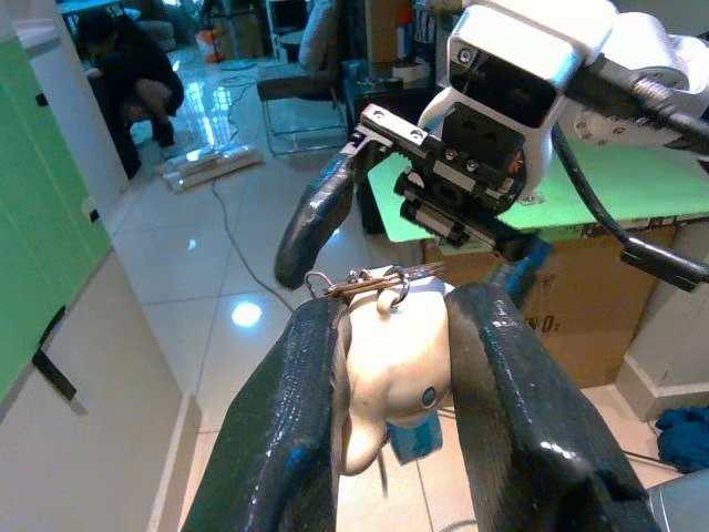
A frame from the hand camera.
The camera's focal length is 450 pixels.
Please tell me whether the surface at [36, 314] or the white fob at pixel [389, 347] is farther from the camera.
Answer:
surface at [36, 314]
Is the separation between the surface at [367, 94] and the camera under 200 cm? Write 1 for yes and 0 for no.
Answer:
1
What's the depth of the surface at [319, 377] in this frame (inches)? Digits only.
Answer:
2.6
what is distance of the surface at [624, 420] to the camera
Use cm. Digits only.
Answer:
98.4
